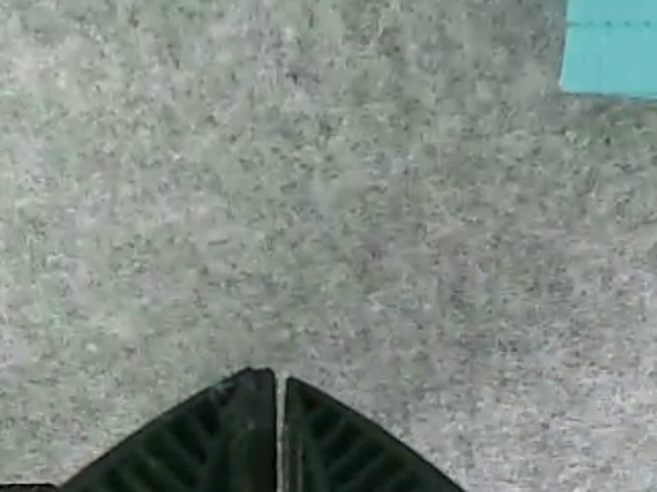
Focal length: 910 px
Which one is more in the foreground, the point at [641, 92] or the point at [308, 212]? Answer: The point at [641, 92] is in front.
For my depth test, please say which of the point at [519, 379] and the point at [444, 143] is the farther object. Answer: My answer is the point at [519, 379].
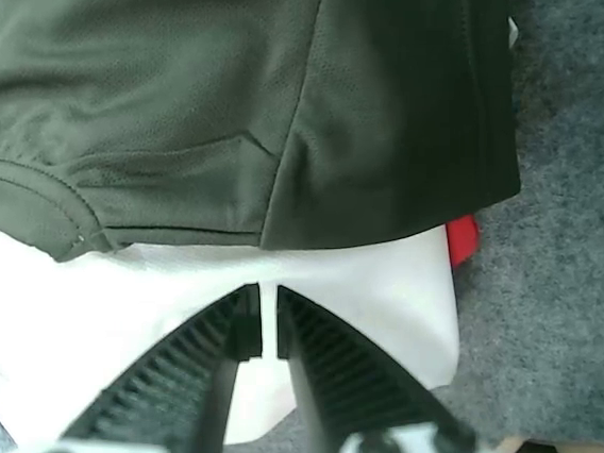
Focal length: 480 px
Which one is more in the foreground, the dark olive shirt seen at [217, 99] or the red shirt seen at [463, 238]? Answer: The dark olive shirt is in front.
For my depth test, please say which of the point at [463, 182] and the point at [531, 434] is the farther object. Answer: My answer is the point at [531, 434].
